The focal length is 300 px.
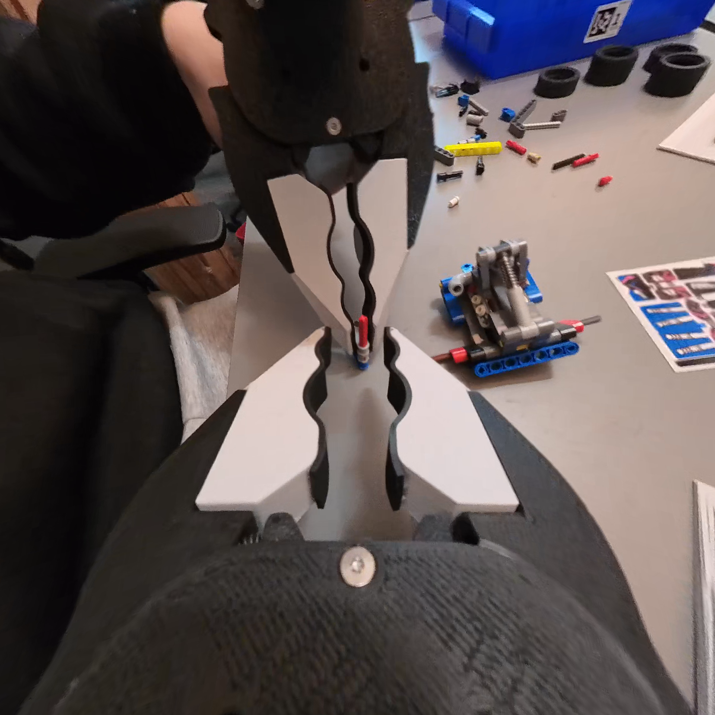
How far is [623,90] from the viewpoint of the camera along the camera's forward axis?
33.0 cm

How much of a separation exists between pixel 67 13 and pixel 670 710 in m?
0.320

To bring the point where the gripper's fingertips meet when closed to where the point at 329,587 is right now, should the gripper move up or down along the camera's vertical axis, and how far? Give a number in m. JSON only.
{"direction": "down", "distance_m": 0.051}

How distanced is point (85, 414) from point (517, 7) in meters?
0.554

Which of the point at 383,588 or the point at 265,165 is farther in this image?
the point at 265,165

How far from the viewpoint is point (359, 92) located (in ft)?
0.391

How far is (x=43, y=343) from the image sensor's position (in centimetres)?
19.7

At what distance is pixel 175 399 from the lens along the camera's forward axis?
9.72 inches

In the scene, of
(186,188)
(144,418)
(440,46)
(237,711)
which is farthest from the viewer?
(440,46)

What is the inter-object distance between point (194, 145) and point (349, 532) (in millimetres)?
261

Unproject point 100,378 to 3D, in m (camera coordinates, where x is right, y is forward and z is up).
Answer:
(-0.181, 0.211, -0.015)

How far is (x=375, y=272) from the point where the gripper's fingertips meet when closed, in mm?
33

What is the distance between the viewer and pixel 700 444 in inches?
6.03

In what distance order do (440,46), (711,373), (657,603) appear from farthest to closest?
(440,46), (711,373), (657,603)

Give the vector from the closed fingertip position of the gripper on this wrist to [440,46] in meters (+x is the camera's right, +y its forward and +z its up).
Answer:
(0.126, 0.305, 0.461)

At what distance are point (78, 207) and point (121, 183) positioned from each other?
1.83 inches

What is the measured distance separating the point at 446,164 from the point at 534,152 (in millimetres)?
84

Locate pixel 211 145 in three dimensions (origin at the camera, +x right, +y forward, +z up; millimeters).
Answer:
(-102, 209, 148)

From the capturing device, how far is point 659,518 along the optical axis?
140 mm

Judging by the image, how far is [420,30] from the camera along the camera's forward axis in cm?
50.4

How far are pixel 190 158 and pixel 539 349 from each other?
0.264 metres

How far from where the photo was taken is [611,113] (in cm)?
31.2

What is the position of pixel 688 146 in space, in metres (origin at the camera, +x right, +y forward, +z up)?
(0.295, 0.267, 0.188)

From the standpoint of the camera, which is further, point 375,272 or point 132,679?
point 375,272

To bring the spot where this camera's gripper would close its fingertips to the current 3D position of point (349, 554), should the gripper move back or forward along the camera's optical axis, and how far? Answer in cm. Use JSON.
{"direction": "back", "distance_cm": 10.1}

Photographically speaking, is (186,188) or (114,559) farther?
(186,188)

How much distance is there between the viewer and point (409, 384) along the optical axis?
0.314 ft
